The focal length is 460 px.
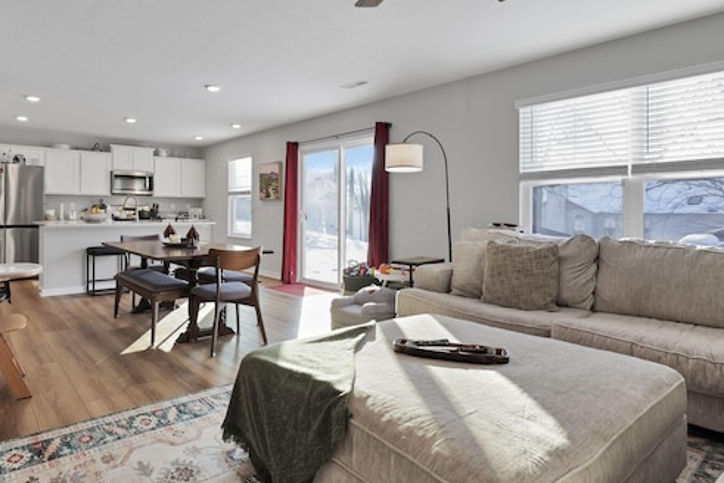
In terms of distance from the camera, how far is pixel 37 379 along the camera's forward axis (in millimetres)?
2863

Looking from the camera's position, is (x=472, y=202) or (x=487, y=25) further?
(x=472, y=202)

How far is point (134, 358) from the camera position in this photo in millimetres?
3299

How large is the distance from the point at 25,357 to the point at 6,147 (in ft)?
17.8

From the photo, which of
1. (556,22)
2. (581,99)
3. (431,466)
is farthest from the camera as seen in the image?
(581,99)

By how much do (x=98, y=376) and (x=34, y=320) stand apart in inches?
78.0

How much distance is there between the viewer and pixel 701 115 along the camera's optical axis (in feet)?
11.0

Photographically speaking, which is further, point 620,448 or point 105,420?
point 105,420

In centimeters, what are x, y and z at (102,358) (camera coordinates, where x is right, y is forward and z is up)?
(-187, 328, -84)

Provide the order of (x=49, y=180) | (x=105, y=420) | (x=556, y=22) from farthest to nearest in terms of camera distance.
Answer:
(x=49, y=180), (x=556, y=22), (x=105, y=420)

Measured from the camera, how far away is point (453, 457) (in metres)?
1.23

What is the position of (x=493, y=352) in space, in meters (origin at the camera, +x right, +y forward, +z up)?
(0.52, 1.90, -0.44)

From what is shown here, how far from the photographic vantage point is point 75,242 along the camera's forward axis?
18.5 ft

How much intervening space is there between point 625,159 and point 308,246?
4.34 m

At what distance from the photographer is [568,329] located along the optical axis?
2712mm

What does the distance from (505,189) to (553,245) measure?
1256 millimetres

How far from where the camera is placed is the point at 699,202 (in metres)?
3.44

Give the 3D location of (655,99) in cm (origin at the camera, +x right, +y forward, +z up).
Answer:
(218, 353, 107)

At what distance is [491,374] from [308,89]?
13.3 ft

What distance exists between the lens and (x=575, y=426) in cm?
139

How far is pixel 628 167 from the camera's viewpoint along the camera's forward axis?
12.1 feet

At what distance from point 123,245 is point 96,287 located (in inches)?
75.5

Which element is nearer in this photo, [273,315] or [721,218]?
[721,218]
